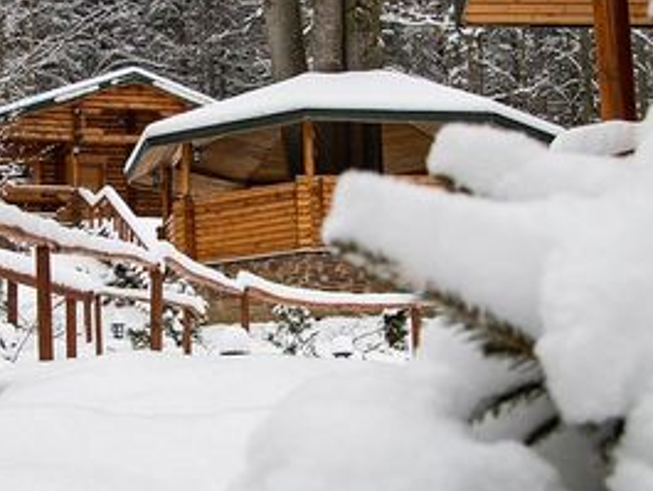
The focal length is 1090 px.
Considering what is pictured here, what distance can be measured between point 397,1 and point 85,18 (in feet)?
37.5

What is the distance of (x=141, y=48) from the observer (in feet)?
115

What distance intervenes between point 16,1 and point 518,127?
48.3 feet

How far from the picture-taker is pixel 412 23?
22980 mm

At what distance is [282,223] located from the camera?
760 inches

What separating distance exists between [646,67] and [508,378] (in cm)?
2874

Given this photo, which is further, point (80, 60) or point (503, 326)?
point (80, 60)

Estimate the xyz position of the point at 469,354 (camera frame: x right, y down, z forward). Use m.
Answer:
(0.13, 0.10, 0.99)

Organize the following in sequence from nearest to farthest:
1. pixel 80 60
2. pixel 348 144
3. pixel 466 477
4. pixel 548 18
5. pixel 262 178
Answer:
pixel 466 477 < pixel 548 18 < pixel 348 144 < pixel 262 178 < pixel 80 60

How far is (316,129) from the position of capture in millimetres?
20177

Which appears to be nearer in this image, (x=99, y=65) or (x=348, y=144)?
(x=348, y=144)

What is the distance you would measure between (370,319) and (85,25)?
18499 millimetres

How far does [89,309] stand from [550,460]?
7582mm

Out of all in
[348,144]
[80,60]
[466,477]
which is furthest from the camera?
[80,60]

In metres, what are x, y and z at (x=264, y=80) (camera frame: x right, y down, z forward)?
(-1.91, -5.11, 33.41)

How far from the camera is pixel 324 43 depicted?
61.7 ft

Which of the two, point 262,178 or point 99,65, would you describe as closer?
point 262,178

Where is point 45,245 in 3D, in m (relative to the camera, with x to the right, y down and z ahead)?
(-1.41, 0.00, 5.35)

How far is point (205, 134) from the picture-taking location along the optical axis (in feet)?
61.5

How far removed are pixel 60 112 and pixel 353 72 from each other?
11.0 metres

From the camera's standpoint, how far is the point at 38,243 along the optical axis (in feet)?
17.3

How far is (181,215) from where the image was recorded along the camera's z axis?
20768 mm

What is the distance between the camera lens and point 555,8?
939 cm
